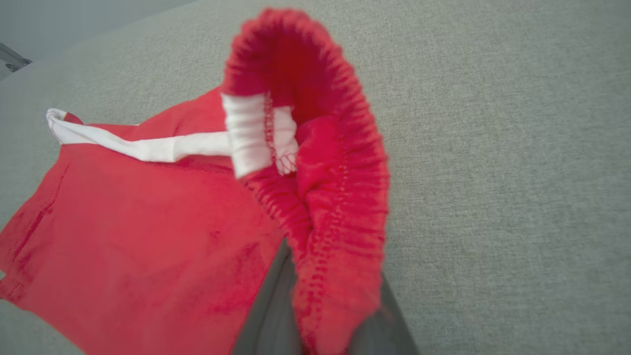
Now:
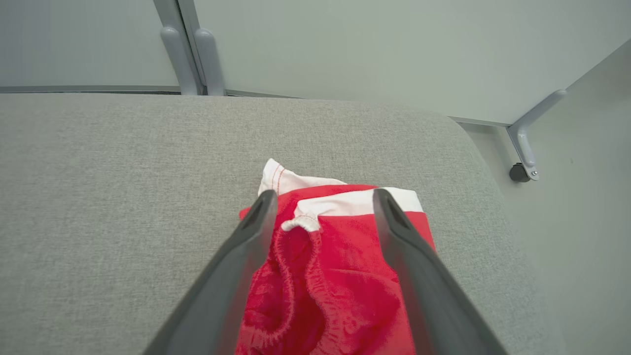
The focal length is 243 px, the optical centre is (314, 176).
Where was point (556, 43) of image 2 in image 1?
out of view
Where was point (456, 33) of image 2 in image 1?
out of view
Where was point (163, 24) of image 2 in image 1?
out of view
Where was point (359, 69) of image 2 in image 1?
out of view
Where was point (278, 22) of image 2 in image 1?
out of view
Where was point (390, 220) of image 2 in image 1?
on the gripper
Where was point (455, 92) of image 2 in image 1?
out of view
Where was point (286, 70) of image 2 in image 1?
out of view
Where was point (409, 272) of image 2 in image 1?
on the gripper
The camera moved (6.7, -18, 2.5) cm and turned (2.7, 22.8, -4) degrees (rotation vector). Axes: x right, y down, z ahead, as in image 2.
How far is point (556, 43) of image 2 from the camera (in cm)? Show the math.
Same point in image 1: out of view, so can't triangulate
Depth by eye ~ 61.9 cm
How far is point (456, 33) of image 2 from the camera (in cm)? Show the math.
Same point in image 1: out of view, so can't triangulate
Depth by eye ~ 57.7 cm
